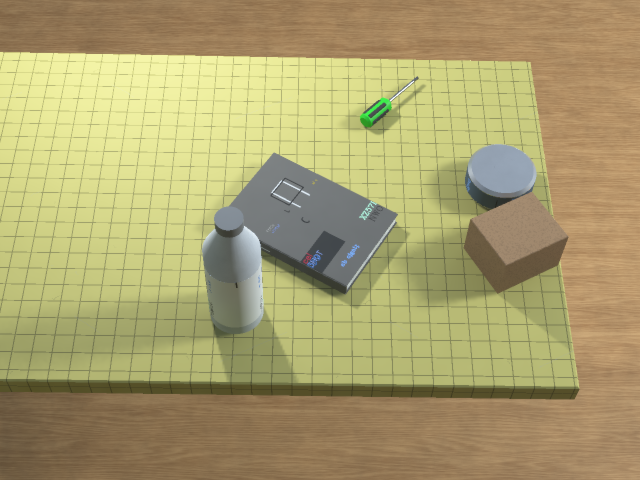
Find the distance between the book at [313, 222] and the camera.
4.2 feet
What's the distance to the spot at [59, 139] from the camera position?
4.5 feet
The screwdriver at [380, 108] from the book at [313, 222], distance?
0.7 feet
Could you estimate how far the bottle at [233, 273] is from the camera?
3.6 feet
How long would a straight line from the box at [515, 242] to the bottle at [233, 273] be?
1.1 feet
